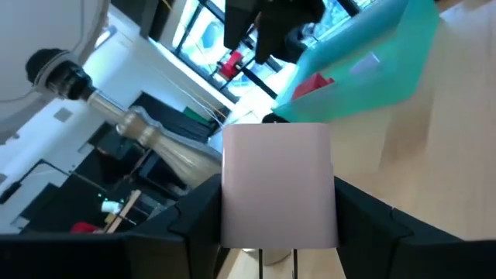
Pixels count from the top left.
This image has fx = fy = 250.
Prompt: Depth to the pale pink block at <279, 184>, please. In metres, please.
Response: Around 0.085 m

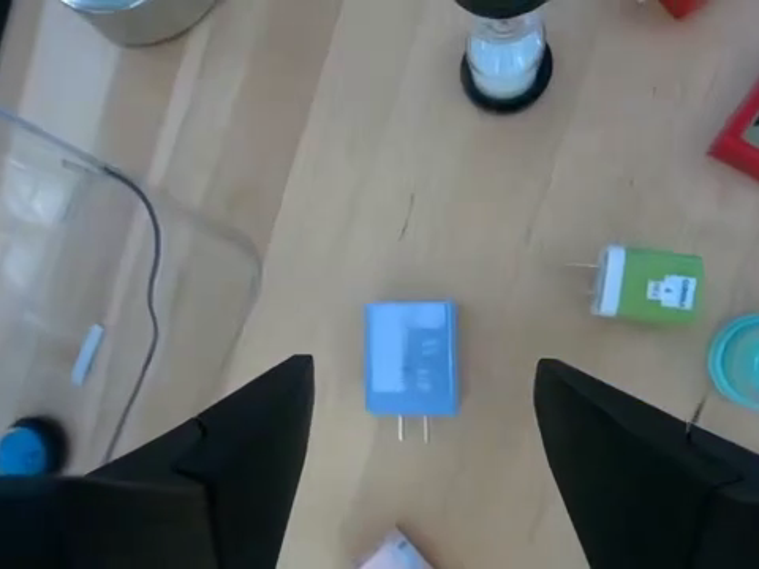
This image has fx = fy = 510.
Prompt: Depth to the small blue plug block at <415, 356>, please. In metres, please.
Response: Around 0.248 m

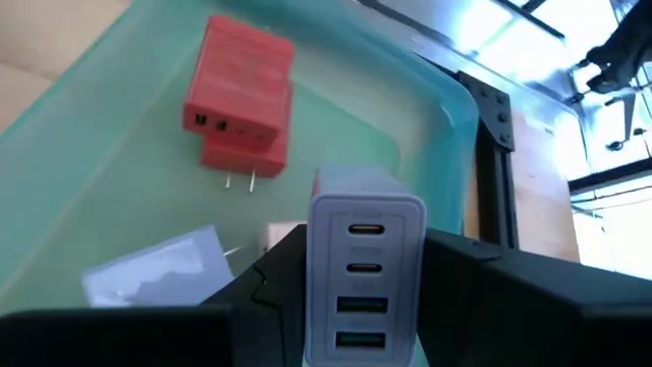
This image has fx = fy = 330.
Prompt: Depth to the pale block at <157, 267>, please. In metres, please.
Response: Around 0.145 m

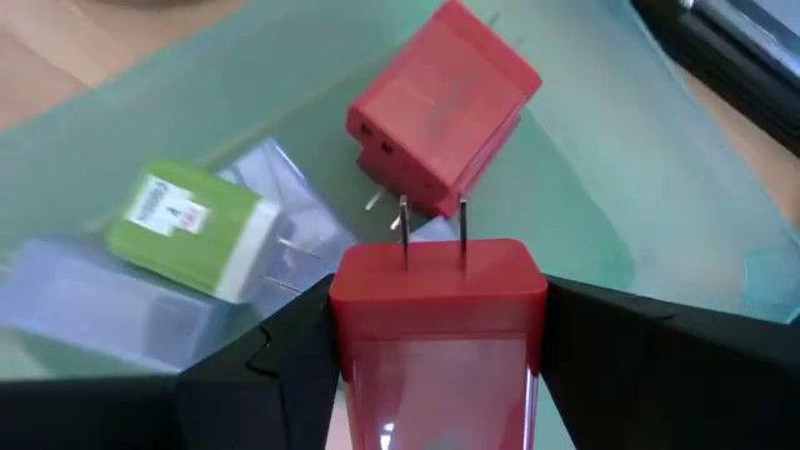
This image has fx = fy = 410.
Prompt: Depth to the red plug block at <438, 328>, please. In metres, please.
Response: Around 0.083 m

